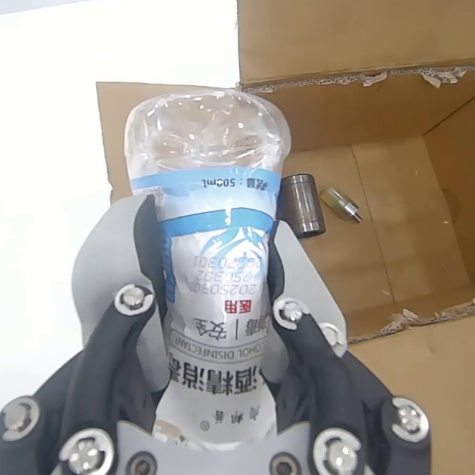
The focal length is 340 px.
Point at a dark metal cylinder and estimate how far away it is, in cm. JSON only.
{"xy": [297, 203], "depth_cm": 39.8}
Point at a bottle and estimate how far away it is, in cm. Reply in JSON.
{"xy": [208, 152], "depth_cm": 11.5}
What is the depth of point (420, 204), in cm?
46.7
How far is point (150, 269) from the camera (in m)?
0.105
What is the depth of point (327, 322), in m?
0.097
